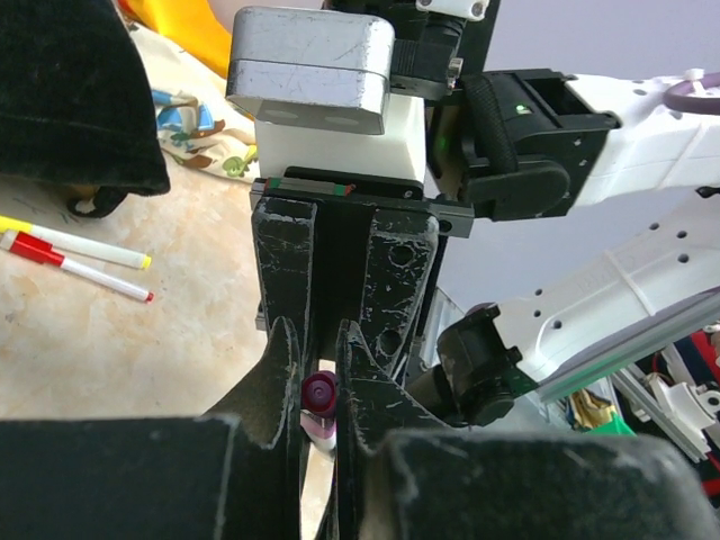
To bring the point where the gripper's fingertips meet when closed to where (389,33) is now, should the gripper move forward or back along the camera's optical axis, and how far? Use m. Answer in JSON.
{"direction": "back", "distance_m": 0.029}

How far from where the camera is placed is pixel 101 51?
294 mm

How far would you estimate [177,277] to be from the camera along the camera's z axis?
417mm

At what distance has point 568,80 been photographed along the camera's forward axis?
28.3cm

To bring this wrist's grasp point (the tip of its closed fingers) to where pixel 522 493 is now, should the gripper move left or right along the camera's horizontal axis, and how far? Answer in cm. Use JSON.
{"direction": "right", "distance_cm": 2.3}

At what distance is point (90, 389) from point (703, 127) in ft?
1.292

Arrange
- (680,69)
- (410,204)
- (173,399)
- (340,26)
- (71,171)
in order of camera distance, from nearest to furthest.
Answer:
(340,26) → (410,204) → (71,171) → (173,399) → (680,69)

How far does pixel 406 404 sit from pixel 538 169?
0.620 ft

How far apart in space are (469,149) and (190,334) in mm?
268

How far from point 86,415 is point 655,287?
42.0cm

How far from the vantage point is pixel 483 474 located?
40mm

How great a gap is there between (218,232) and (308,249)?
359 mm

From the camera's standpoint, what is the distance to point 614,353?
76.4cm

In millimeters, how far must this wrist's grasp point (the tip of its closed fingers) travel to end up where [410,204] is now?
51

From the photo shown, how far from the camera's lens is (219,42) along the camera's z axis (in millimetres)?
645

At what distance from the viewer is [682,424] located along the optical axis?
1.249 meters

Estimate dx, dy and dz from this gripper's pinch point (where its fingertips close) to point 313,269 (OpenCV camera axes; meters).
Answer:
(-0.005, -0.020, 0.021)

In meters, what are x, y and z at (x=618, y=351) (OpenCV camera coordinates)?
(0.387, 0.123, 0.761)

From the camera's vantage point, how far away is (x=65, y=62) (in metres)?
0.272

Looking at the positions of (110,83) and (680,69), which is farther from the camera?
(680,69)

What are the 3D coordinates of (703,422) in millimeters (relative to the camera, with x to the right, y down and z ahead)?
(844, 376, 1257)

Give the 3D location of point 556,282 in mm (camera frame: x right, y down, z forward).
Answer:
(169, 11, 436)

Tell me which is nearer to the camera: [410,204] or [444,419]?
[444,419]

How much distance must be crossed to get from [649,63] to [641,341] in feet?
1.265

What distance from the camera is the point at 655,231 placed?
1.327ft

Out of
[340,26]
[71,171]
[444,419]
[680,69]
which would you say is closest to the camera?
[444,419]

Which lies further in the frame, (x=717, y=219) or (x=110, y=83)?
(x=717, y=219)
